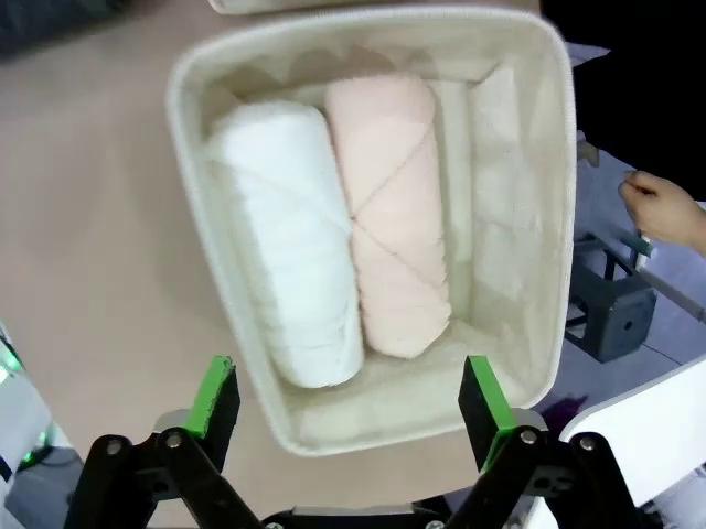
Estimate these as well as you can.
Query: is the white towel at pixel (288, 285) further away than 10 cm from cam
Result: yes
Query: Tell me the distance from the viewpoint to point (603, 409). Answer in cm. Leave out the unit.
Result: 53.0
Query: How far does the camera sit from point (395, 135) in cm? Leave out the unit.
Result: 23.8
